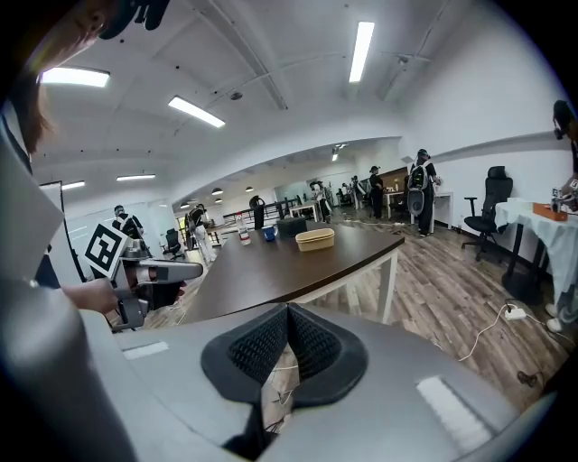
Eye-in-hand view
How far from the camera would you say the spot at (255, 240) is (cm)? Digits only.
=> 100.8
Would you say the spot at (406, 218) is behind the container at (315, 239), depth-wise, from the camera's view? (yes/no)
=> yes
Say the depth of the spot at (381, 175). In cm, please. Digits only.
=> 411.6
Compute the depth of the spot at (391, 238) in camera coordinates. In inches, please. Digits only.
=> 19.8
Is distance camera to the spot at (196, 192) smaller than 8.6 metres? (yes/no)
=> yes
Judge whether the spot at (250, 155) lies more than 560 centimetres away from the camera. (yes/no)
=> no
